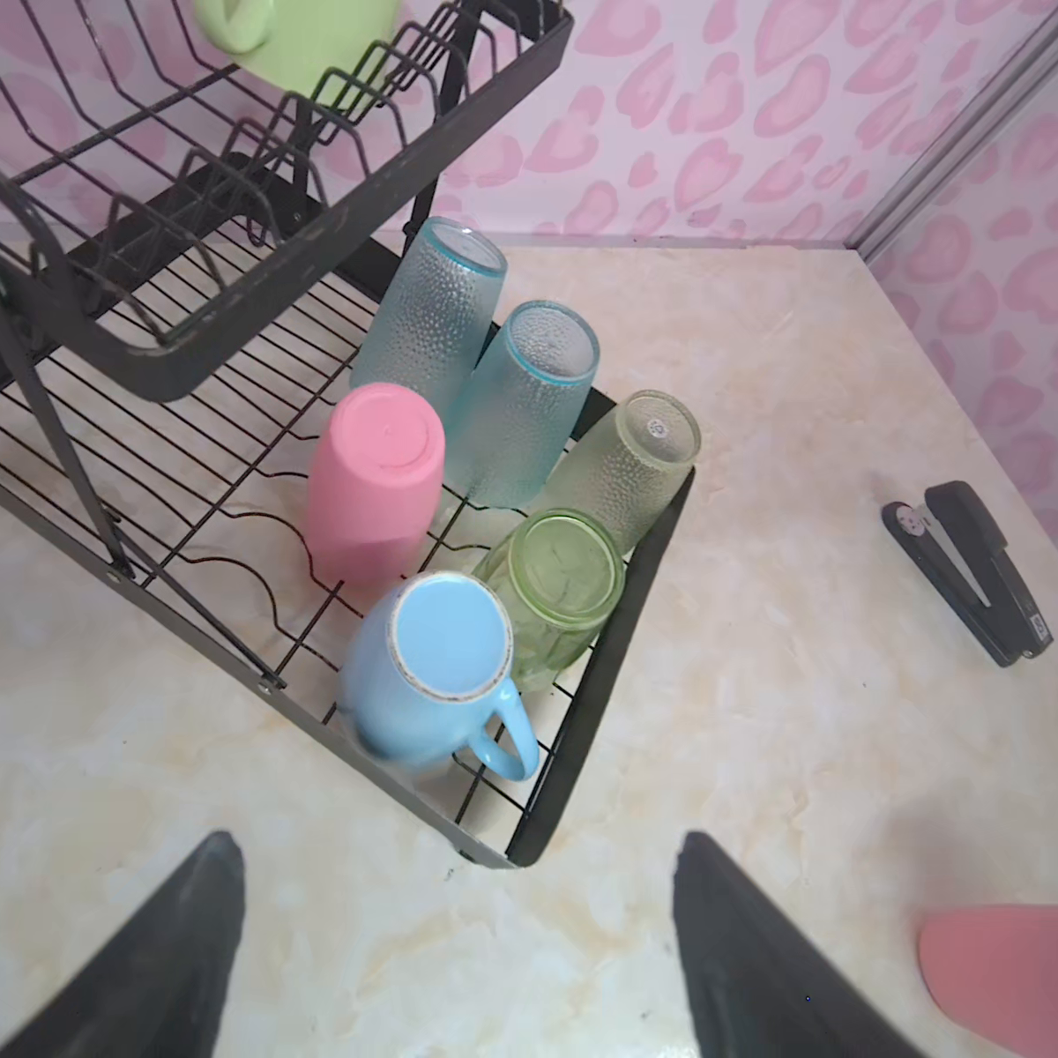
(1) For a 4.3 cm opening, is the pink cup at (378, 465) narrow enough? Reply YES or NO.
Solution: NO.
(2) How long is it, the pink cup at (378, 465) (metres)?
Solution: It measures roughly 0.113 m.
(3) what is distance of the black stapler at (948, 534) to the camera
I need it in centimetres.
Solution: Close to 50.6 cm.
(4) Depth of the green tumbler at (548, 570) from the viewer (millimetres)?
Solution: Depth: 304 mm.
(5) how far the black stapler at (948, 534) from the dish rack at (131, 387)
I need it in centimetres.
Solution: It's about 62.0 cm.
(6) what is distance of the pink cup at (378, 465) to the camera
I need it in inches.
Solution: The camera is 11.3 in from the pink cup at (378, 465).
